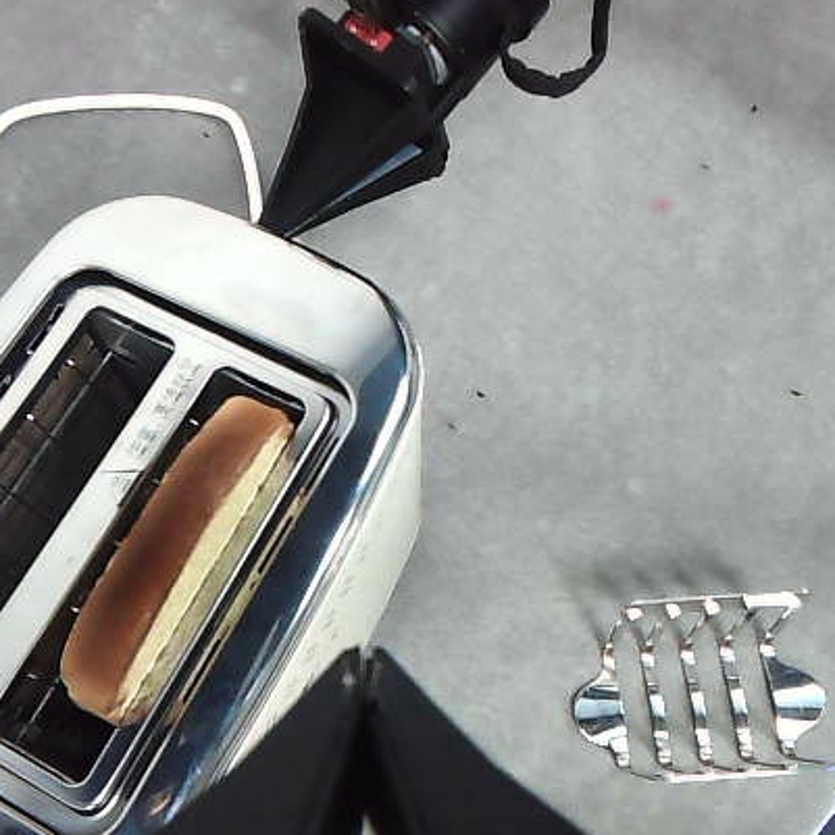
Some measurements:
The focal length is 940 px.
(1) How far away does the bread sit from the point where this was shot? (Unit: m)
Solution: About 0.274 metres.
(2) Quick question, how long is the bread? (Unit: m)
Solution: About 0.106 metres.
